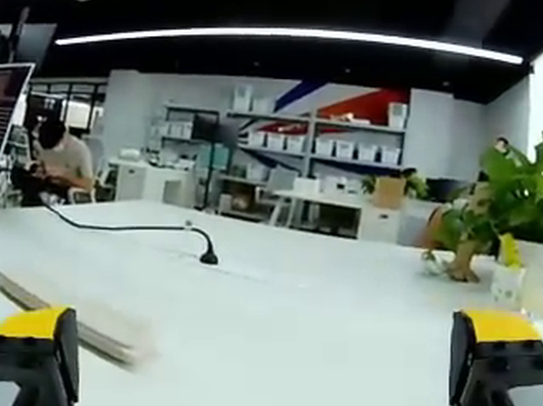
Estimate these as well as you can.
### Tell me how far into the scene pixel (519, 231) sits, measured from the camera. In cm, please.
61.4 centimeters, roughly.

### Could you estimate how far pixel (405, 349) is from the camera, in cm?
Somewhere near 39.4 centimeters.

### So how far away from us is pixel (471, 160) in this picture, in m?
It's 4.502 meters away.

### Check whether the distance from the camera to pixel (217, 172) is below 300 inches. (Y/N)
Y

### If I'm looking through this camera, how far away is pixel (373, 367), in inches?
Roughly 13.8 inches from the viewpoint.

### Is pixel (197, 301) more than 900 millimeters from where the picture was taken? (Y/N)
N

